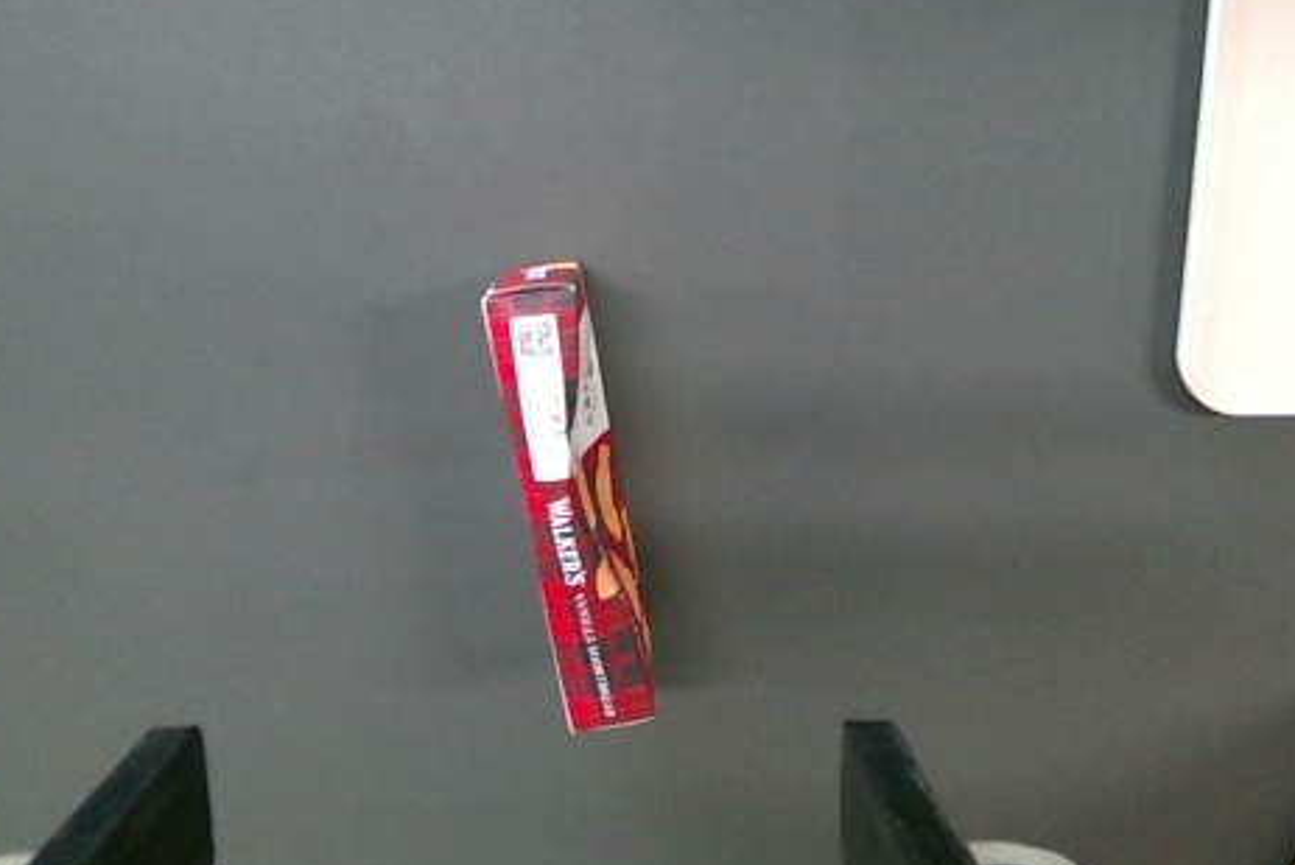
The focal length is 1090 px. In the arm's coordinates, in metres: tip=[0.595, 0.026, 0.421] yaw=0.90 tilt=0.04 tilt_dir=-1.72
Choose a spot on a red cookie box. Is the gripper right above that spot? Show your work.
Red cookie box: pixel (574, 502)
Where the gripper would land: (593, 342)
Error right in the picture ≈ -0.007 m
Error up in the picture ≈ -0.060 m
Picture right, in the arm's axes = (cos(yaw), sin(yaw)) = (cos(0.90), sin(0.90)) = (0.622, 0.783)
Picture up, in the arm's axes = (-sin(yaw), cos(yaw)) = (-0.783, 0.622)
Move = error right × picture right + error up × picture up = -0.007 × (0.622, 0.783) + (-0.060) × (-0.783, 0.622) = (0.043, -0.043) m
Goal = tip + move = (0.595, 0.026) + (0.043, -0.043) = (0.638, -0.017) m
Length of the move = √(0.043² + (-0.043)²) = 0.061 m
Lined up (within 0.02 m)? 0.061 ≥ 0.02, so no
